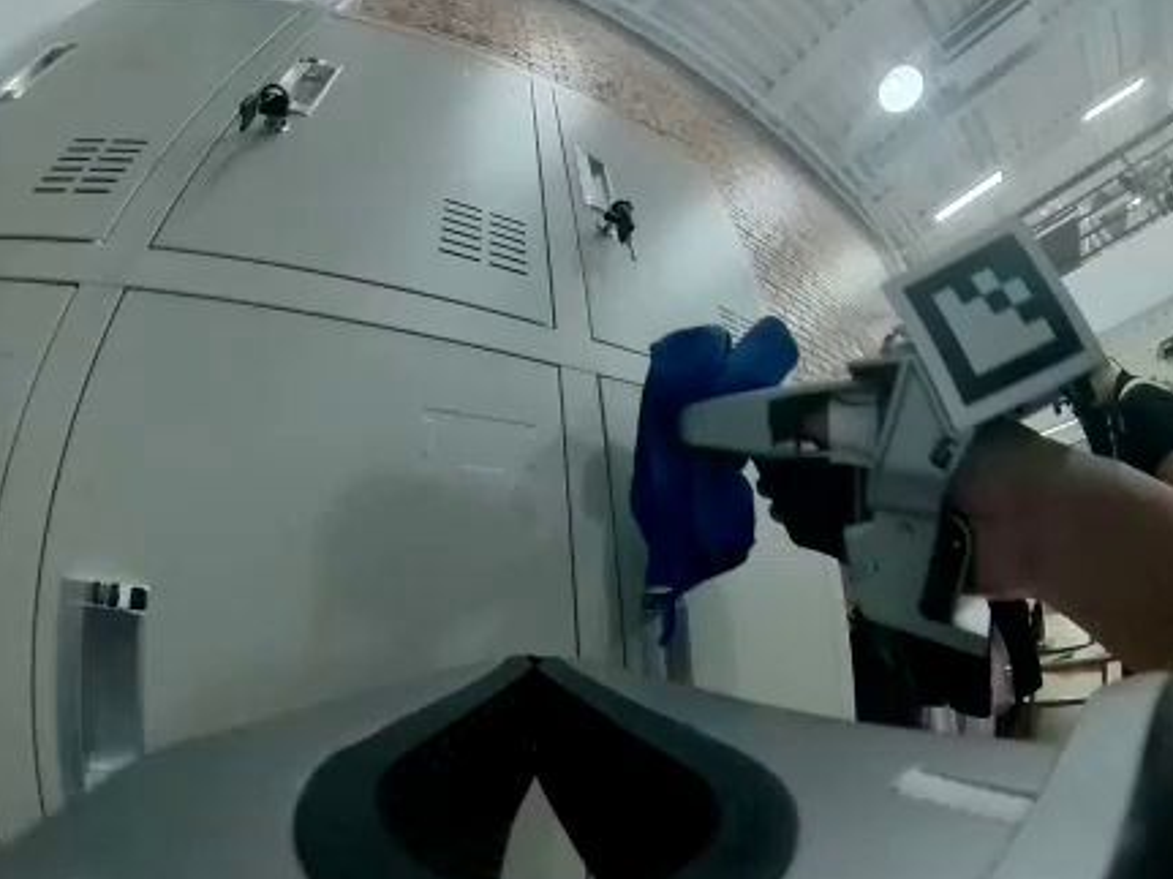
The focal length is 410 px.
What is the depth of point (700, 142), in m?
2.083
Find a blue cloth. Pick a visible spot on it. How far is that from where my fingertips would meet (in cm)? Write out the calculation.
Where the fingertips would meet: pixel (565, 651), depth ≈ 11.0 cm
Blue cloth: pixel (695, 483), depth ≈ 21.8 cm
Forward = object depth − fingertip depth = 21.8 − 11.0 = 10.8 cm
Right of the fingertips ≈ 7.9 cm
Down from the fingertips ≈ -4.2 cm
Total distance = √(forward² + right² + down²) = √(10.8² + 7.9² + (-4.2)²) = 14.0 cm
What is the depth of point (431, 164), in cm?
28.2
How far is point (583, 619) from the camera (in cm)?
21.8
